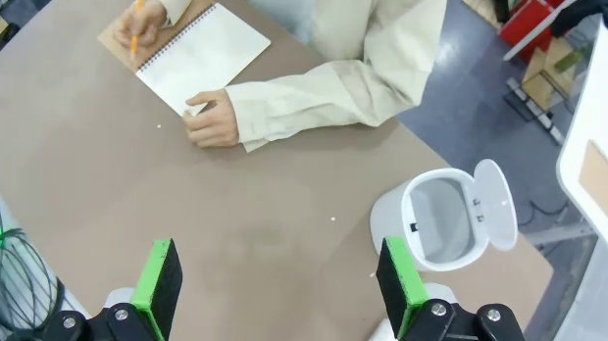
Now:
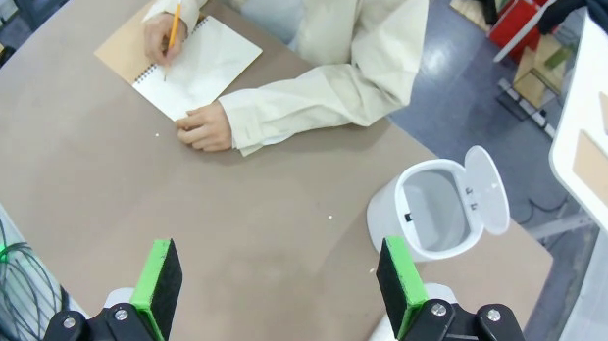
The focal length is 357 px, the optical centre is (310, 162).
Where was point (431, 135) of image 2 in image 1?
[437, 131]
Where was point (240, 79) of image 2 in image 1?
[248, 71]
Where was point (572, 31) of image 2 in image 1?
[584, 35]
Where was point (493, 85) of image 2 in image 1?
[501, 84]
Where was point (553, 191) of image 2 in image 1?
[555, 194]
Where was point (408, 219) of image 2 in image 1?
[413, 230]
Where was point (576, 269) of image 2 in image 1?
[572, 274]
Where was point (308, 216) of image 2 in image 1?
[310, 216]
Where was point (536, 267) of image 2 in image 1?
[538, 280]
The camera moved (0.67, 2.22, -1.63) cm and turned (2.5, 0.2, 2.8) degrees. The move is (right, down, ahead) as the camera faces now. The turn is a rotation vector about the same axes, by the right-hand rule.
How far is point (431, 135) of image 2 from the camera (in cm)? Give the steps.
In image 1: (437, 131)
Lens distortion: small
Without the rotation = (437, 131) rotated by (-2.5, -0.2, -2.8) degrees = (434, 141)
Disparity in y = 141 - 135 = 6 px, too small to triangulate
Estimated depth: about 165.5 cm
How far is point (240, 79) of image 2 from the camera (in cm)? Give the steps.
In image 1: (248, 71)
Lens distortion: small
Without the rotation = (248, 71) rotated by (-2.5, -0.2, -2.8) degrees = (243, 90)
Disparity in y = 90 - 79 = 11 px
Pixels from centre = 90 - 162 = -72 px
Depth = (focal length * move down - pixels from centre * move ahead) / disparity = (357 * 2.22 - (-72) * (-1.63)) / 11 = (792.54 - 117.36) / 11 = 675.18 / 11 = 61.4 cm
